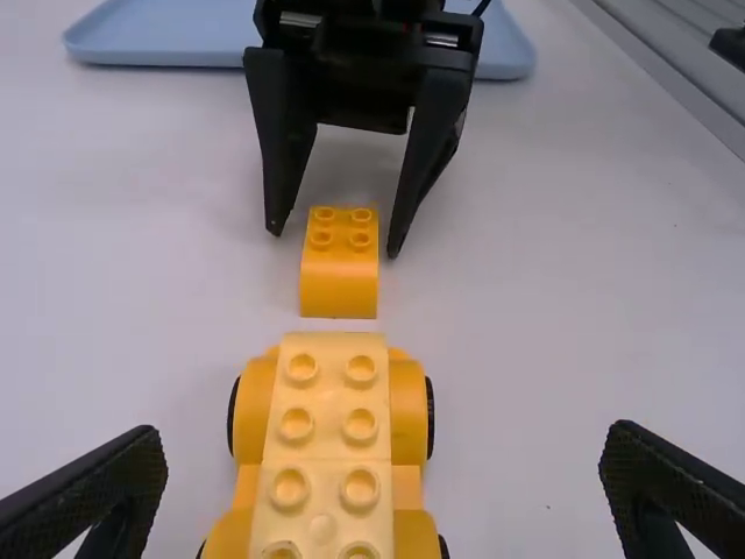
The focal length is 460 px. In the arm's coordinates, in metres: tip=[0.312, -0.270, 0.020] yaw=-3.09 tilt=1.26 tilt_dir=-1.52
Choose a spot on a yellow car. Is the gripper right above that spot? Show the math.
Yellow car: at (325, 396)
Going straight down, the gripper lands at: (385, 485)
Gap right in the picture ≈ -0.016 m
Gap up in the picture ≈ 0.023 m
Picture right, in the arm's axes = (cos(yaw), sin(yaw)) = (cos(-3.09), sin(-3.09)) = (-0.999, -0.052)
Picture up, in the arm's axes = (-sin(yaw), cos(yaw)) = (0.052, -0.999)
Move = gap right * picture right + gap up * picture up = -0.016 * (-0.999, -0.052) + 0.023 * (0.052, -0.999) = (0.017, -0.022) m
Goal = tip + move = (0.312, -0.270) + (0.017, -0.022) = (0.329, -0.292) m
Distance to move = sqrt(0.017^2 + (-0.022)^2) = 0.028 m
Lined up (within 0.02 m)? 0.028 >= 0.02, so no
